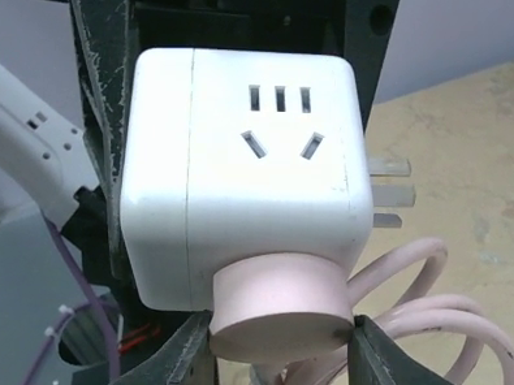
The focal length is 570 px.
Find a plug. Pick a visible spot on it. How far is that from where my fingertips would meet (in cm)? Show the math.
Where the fingertips would meet: pixel (282, 313), depth ≈ 14.8 cm
Plug: pixel (246, 182), depth ≈ 12.5 cm
Forward = object depth - fingertip depth = 12.5 - 14.8 = -2.3 cm
Right of the fingertips ≈ -0.8 cm
Down from the fingertips ≈ -3.3 cm
Straight-line distance = √(forward² + right² + down²) = √((-2.3)² + (-0.8)² + (-3.3)²) = 4.1 cm
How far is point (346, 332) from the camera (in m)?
0.13
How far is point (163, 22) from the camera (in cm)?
19.1
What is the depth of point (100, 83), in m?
0.16
